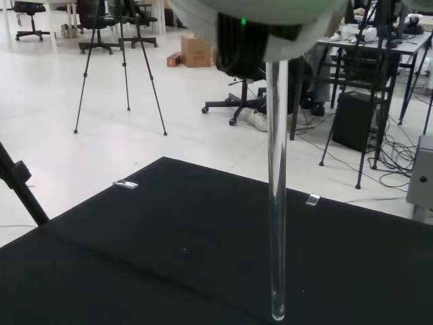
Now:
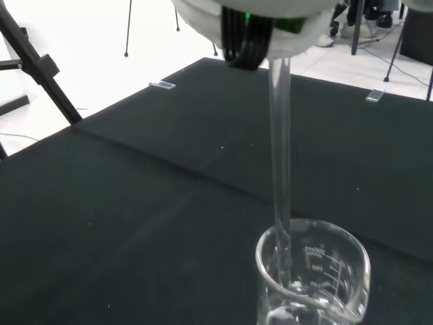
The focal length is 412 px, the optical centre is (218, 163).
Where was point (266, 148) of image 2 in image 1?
[223, 251]
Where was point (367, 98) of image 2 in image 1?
[306, 203]
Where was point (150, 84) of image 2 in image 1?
[114, 183]
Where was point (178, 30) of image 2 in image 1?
[128, 109]
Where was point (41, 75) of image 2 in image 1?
[14, 181]
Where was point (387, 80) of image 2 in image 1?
[322, 164]
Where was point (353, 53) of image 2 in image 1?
[291, 139]
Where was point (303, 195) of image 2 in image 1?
[257, 298]
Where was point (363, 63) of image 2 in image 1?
[301, 148]
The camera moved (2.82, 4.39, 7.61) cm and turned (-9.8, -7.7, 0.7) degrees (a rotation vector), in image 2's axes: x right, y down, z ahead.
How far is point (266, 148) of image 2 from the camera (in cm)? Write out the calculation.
Match in image 1: (223, 251)
Lens distortion: small
With the camera's turn undone = (223, 251) rotated by (9.8, 7.7, -0.7) degrees = (279, 179)
Disparity in y = 179 - 148 = 31 px
Pixels from centre = 179 - 163 = 16 px
Depth = (focal length * move down - pixels from centre * move ahead) / disparity = (412 * 4.39 - 16 * 7.61) / 31 = (1808.68 - 121.76) / 31 = 1686.92 / 31 = 54.4 cm
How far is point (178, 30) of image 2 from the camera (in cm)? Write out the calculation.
Match in image 1: (128, 109)
Lens distortion: small
With the camera's turn undone = (128, 109) rotated by (9.8, 7.7, -0.7) degrees = (181, 38)
Disparity in y = 38 - 30 = 8 px, too small to triangulate
Depth by eye ~ 352.8 cm
